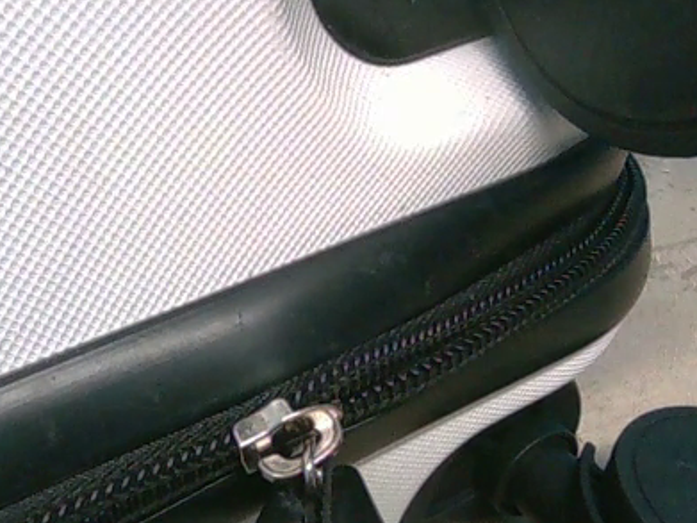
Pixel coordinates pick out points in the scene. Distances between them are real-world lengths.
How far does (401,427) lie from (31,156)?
65 millimetres

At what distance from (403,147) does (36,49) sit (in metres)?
0.05

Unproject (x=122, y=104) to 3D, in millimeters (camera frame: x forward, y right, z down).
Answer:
(78, -26, -18)

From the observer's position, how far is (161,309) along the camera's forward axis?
0.09m

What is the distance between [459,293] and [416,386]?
17mm

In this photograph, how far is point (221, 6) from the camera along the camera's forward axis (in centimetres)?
8.1

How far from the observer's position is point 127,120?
7.9 cm

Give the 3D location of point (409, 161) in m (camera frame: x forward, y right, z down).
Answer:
(0.102, 0.009, -0.015)

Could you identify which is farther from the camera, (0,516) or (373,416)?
(373,416)

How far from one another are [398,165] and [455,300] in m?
0.02

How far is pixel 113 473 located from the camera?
0.08m

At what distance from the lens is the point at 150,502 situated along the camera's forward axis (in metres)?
0.08

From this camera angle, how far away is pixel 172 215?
0.278ft

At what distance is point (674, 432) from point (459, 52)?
0.350 ft

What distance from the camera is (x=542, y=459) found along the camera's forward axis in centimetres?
16.6

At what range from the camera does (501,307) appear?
110mm

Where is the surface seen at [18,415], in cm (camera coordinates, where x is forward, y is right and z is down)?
(7.8, -3.8, 1.8)

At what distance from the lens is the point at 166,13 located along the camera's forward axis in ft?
0.26
